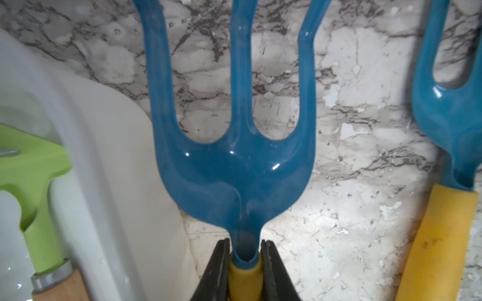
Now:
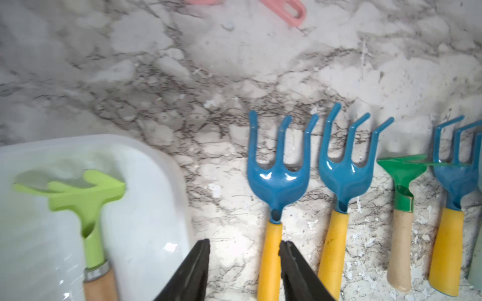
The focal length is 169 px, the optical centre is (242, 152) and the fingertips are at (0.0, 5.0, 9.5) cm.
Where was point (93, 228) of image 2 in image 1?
[35, 217]
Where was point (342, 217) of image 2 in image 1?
[464, 199]
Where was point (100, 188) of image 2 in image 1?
[38, 157]
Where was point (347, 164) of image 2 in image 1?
[473, 93]
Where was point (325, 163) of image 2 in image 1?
[426, 93]
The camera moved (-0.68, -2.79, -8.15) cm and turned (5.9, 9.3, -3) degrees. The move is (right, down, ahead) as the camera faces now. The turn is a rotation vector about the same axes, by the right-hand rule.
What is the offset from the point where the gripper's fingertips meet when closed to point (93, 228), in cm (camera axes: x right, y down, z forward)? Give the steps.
Match in image 1: (35, 217)
Lens distortion: small
Without the rotation = (35, 217) rotated by (-5.9, -9.3, 3) degrees = (-72, 244)
Shift in x = -72 − 93 = -165 px
Pixels from centre = -72 − 242 = -314 px
Depth = (focal length × move right − pixels from centre × move ahead) / shift = (169 × (-0.68) − (-314) × (-8.15)) / (-165) = (-114.92 − 2559.1) / (-165) = -2674.02 / (-165) = 16.2 cm
Right of the camera ≈ -14.4 cm
Down from the camera ≈ 6.8 cm
Offset = (right, down, depth) − fingertips = (-14.4, 6.8, 16.2) − (0.0, 5.0, 9.5) = (-14.4, 1.8, 6.7) cm
Between the fingers? no
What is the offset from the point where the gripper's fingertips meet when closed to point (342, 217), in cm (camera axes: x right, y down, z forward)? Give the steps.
Match in image 1: (464, 199)
Lens distortion: small
Without the rotation = (464, 199) rotated by (-5.9, -9.3, 3) degrees = (405, 218)
Shift in x = 405 − 342 = 63 px
Pixels from centre = 405 − 242 = 163 px
Depth = (focal length × move right − pixels from centre × move ahead) / shift = (169 × (-0.68) − 163 × (-8.15)) / 63 = (-114.92 − (-1328.45)) / 63 = 1213.53 / 63 = 19.3 cm
Right of the camera ≈ 11.4 cm
Down from the camera ≈ 6.9 cm
Offset = (right, down, depth) − fingertips = (11.4, 6.9, 19.3) − (0.0, 5.0, 9.5) = (11.4, 1.9, 9.8) cm
Between the fingers? no
